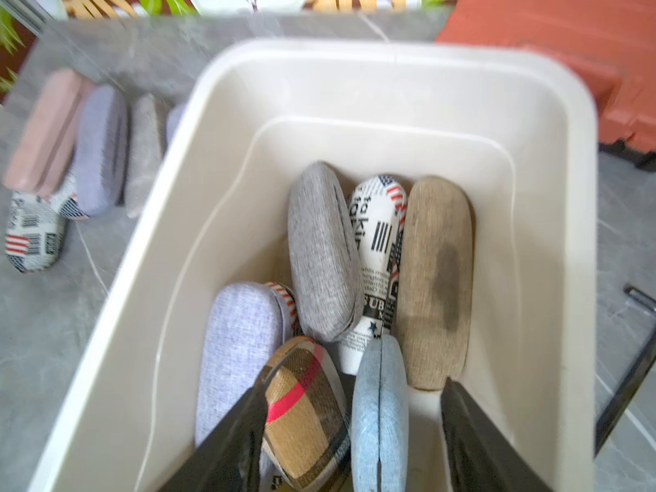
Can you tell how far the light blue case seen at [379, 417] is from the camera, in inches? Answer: About 5.8 inches
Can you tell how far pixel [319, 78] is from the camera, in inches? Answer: About 7.3 inches
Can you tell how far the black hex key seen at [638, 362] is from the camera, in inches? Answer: About 9.1 inches
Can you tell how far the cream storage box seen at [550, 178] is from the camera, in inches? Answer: About 5.4 inches
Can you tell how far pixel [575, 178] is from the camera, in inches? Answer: About 4.8 inches
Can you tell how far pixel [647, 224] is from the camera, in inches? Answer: About 10.1 inches
